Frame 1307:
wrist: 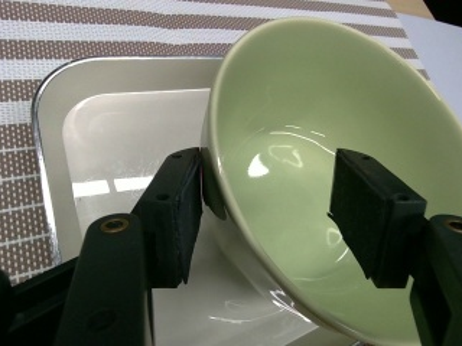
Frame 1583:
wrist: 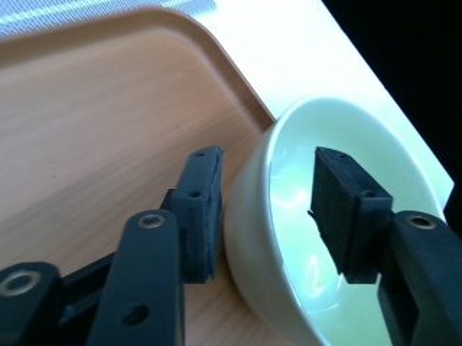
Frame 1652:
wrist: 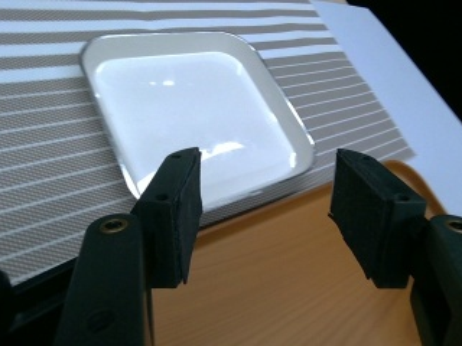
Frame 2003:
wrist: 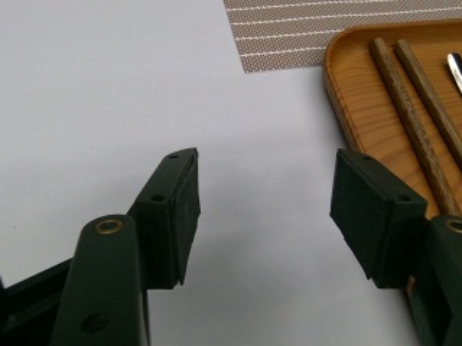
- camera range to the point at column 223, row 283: 12.1cm
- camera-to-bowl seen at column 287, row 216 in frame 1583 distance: 18.5cm
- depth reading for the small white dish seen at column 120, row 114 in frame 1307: 15.1cm
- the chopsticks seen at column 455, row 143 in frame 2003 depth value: 14.9cm
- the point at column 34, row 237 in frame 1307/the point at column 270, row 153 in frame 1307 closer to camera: the point at column 34, row 237 in frame 1307
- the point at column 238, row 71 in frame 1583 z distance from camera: 19.6cm
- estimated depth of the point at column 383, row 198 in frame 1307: 7.5cm
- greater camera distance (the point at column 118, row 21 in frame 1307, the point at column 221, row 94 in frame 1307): the point at column 118, row 21 in frame 1307
